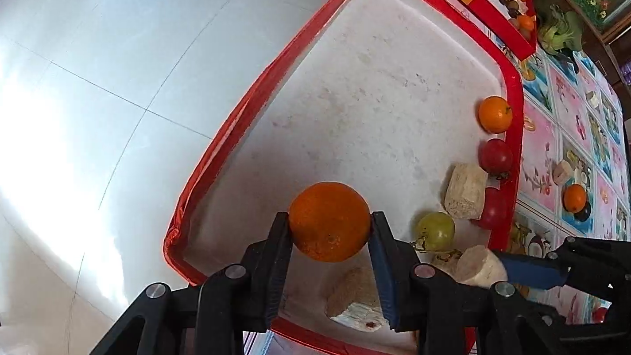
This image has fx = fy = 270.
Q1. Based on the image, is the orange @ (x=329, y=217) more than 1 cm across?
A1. Yep.

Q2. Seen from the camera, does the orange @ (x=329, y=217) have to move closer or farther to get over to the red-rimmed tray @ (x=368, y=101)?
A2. farther

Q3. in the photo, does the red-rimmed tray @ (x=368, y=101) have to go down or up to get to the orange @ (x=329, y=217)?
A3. down

